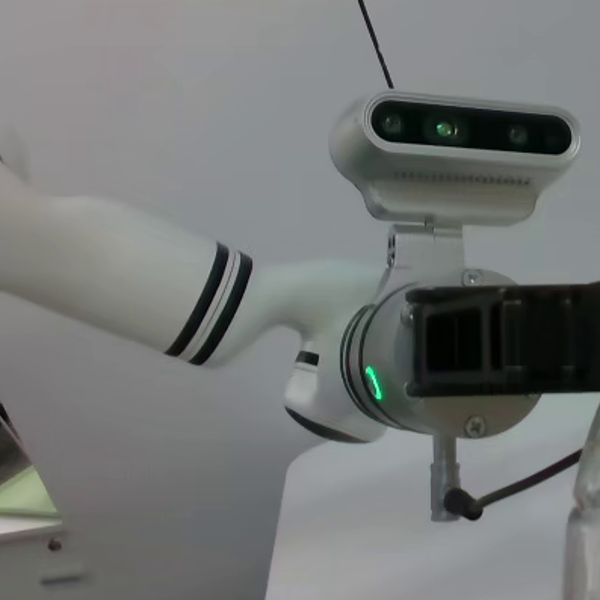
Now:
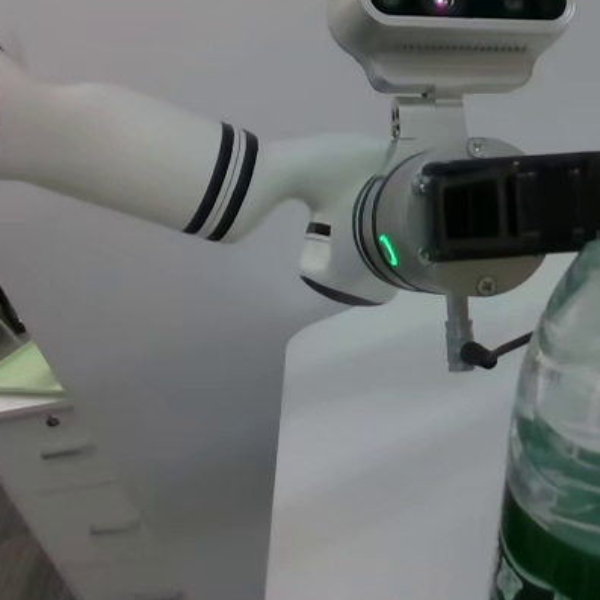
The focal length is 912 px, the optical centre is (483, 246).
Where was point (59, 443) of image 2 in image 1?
[58, 569]
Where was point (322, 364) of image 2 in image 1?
[322, 493]
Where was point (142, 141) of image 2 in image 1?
[131, 260]
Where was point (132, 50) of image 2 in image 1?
[147, 170]
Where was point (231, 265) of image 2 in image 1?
[236, 386]
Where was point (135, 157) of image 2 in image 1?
[122, 277]
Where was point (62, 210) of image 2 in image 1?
[68, 328]
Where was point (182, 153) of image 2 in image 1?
[171, 273]
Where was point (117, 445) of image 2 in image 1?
[109, 575]
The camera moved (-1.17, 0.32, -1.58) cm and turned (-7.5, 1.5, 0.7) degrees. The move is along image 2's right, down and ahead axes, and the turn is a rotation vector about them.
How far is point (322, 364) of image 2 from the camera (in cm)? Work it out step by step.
Same point in image 1: (322, 493)
Lens distortion: small
Without the rotation = (322, 493) rotated by (7.5, -1.5, -0.7) degrees = (304, 371)
Shift in x = 304 − 322 = -18 px
Pixels from centre = 304 − 483 = -179 px
Depth = (focal length × move right − pixels from centre × move ahead) ÷ shift = (912 × (-1.17) − (-179) × (-1.58)) ÷ (-18) = (-1067.04 − 282.82) ÷ (-18) = -1349.86 ÷ (-18) = 75.0 cm
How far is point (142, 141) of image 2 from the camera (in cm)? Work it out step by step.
Same point in image 1: (131, 260)
Lens distortion: small
Without the rotation = (131, 260) rotated by (7.5, -1.5, -0.7) degrees = (100, 144)
Shift in x = 100 − 142 = -42 px
Pixels from centre = 100 − 483 = -383 px
Depth = (focal length × move right − pixels from centre × move ahead) ÷ shift = (912 × (-1.17) − (-383) × (-1.58)) ÷ (-42) = (-1067.04 − 605.14) ÷ (-42) = -1672.18 ÷ (-42) = 39.8 cm
